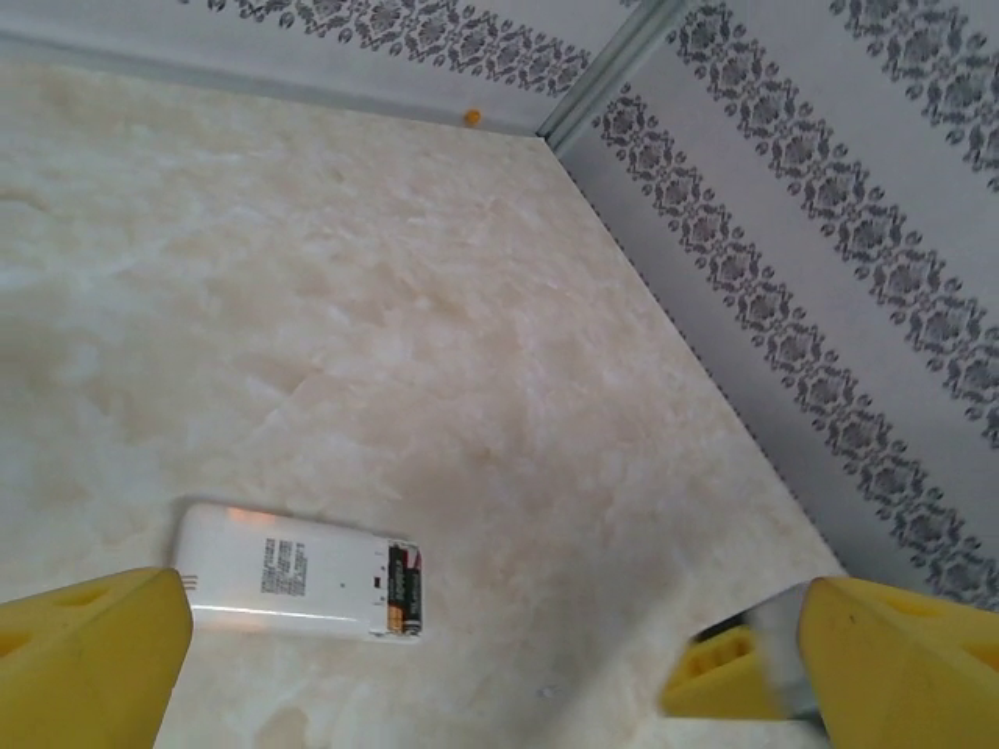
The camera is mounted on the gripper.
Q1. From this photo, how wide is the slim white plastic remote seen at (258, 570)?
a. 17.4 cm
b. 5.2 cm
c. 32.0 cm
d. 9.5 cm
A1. b

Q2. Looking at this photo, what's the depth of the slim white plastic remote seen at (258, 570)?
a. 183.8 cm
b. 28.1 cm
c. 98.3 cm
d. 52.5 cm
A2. b

